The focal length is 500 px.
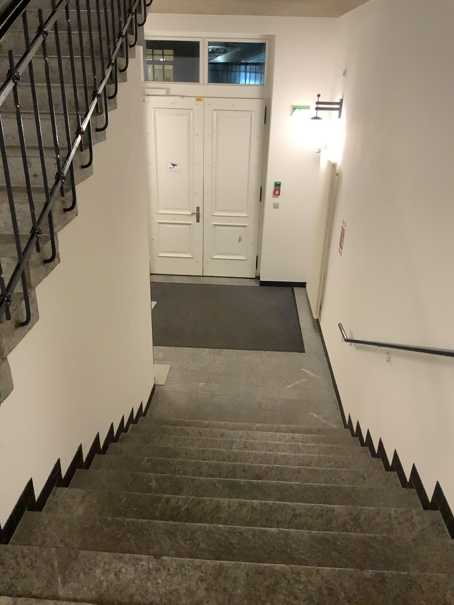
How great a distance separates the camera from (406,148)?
3236mm

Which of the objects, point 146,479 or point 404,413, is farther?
point 404,413

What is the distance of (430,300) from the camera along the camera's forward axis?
2.70 metres

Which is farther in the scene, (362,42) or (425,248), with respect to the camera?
(362,42)

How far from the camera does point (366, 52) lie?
14.3 feet

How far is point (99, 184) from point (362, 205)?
237 centimetres

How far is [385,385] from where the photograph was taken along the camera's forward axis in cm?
339

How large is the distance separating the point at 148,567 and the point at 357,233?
135 inches

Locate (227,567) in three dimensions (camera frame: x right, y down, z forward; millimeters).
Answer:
(4, 1003, 1854)

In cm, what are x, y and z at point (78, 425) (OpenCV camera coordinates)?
(-86, 75, 290)

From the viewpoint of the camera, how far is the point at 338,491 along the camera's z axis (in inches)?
110

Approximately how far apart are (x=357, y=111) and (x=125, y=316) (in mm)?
2878

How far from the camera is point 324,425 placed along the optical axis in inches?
175

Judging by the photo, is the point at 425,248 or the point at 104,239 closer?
the point at 425,248

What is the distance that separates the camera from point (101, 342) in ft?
10.8

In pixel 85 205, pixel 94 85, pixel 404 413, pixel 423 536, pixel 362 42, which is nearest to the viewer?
pixel 423 536

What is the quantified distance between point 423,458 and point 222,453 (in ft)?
4.39

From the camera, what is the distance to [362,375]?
401cm

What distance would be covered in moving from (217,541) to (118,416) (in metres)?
1.93

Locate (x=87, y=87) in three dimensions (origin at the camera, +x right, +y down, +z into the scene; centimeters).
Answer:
(-68, -102, 246)

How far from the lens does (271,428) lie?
14.0ft

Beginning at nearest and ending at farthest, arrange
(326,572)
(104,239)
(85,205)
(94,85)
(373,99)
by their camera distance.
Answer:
1. (326,572)
2. (94,85)
3. (85,205)
4. (104,239)
5. (373,99)

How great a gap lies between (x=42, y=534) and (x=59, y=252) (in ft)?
4.13
